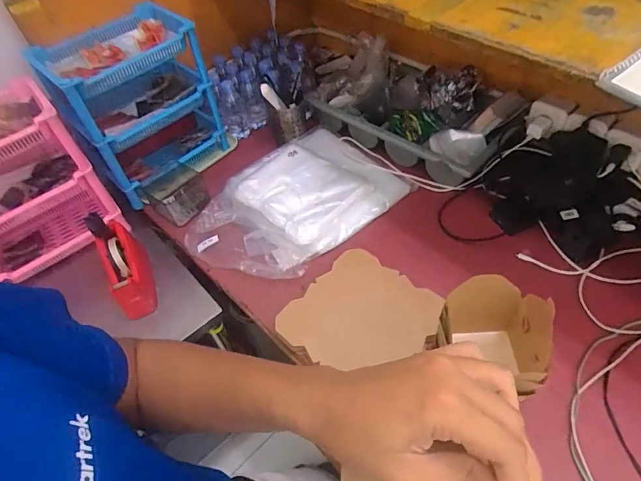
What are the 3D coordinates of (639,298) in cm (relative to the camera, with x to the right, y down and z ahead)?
(59.5, 10.9, 79.6)

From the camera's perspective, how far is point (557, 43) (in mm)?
579

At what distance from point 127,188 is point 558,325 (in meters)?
0.953

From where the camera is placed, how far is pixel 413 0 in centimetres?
70.5

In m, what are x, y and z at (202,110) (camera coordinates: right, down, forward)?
(-0.315, -0.347, 1.133)

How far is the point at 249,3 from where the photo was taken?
1.081m

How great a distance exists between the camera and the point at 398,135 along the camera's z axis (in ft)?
3.359

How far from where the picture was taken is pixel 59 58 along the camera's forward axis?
34.83 inches

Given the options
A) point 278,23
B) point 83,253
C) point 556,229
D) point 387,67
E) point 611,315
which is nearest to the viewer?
point 611,315

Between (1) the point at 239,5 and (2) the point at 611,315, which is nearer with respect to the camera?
(2) the point at 611,315

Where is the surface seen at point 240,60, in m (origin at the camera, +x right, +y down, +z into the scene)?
(-0.234, -0.524, 1.241)

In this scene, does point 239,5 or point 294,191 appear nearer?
point 294,191

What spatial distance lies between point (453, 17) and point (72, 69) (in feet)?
2.499

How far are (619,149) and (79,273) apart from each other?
1247mm

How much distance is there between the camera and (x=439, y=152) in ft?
3.275

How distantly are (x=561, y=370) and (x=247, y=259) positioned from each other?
2.022 feet

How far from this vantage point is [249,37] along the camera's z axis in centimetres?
123.1

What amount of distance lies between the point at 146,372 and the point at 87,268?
2.604ft

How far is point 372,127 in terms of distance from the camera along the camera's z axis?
3.498ft

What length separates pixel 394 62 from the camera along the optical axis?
1.194 meters

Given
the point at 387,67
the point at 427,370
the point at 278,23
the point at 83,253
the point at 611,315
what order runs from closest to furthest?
the point at 427,370 < the point at 611,315 < the point at 83,253 < the point at 387,67 < the point at 278,23

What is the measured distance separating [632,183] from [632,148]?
0.079 m

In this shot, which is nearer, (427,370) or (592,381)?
(427,370)
